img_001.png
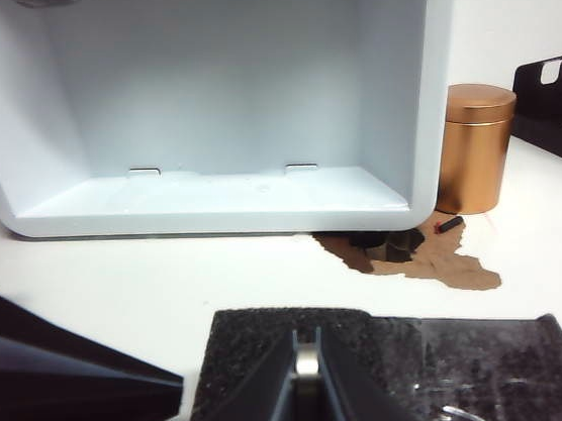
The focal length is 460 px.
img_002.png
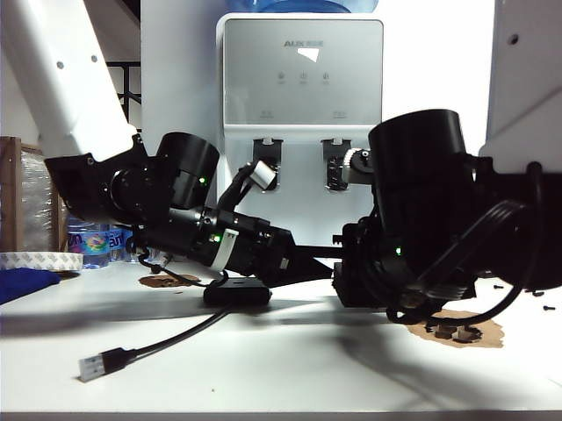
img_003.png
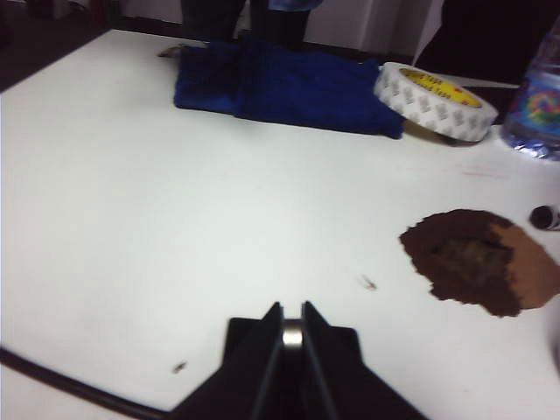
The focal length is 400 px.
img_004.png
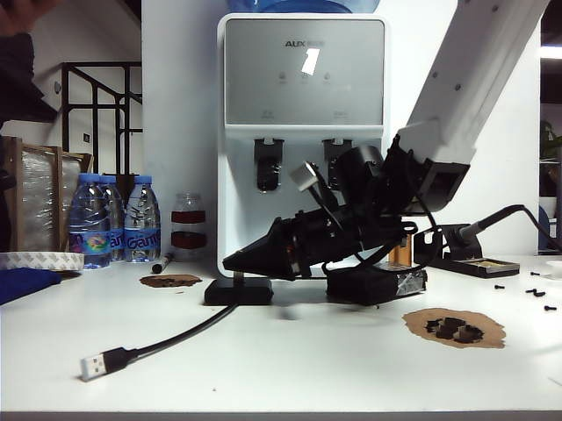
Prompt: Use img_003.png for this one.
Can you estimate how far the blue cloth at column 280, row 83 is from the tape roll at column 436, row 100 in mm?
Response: 139mm

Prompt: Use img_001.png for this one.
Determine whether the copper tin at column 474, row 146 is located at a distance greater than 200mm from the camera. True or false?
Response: true

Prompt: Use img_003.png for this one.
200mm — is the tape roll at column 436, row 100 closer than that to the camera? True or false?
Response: false

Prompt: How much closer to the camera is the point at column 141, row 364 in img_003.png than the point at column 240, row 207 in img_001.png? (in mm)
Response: 104mm

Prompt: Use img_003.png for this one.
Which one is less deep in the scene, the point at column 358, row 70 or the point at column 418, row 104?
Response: the point at column 418, row 104

